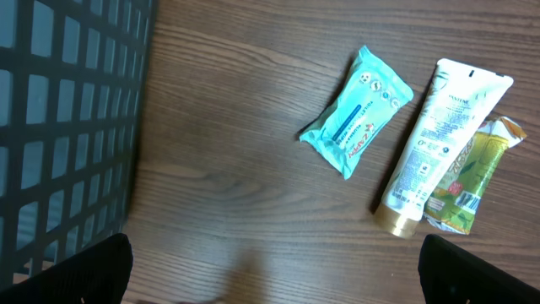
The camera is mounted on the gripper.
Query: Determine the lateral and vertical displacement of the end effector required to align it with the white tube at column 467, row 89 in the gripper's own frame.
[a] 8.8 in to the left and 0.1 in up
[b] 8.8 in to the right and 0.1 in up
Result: [b]
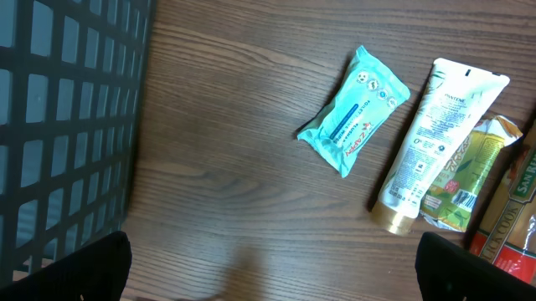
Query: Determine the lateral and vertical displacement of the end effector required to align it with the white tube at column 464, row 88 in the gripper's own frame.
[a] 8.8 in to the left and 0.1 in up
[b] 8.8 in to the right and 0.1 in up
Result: [b]
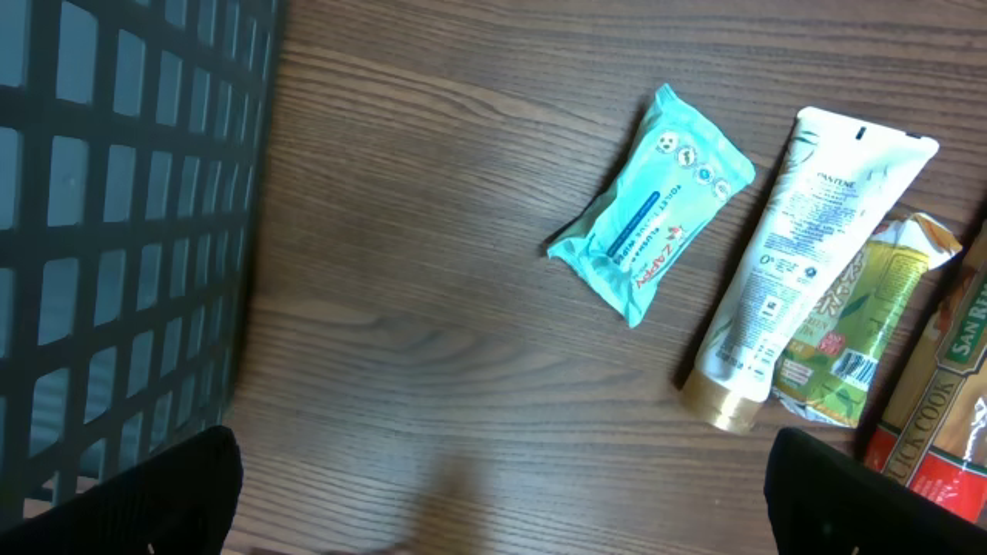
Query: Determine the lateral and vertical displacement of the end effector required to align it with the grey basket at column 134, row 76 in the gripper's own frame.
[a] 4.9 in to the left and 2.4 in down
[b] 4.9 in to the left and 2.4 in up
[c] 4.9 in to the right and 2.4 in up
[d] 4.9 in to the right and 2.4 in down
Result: [b]
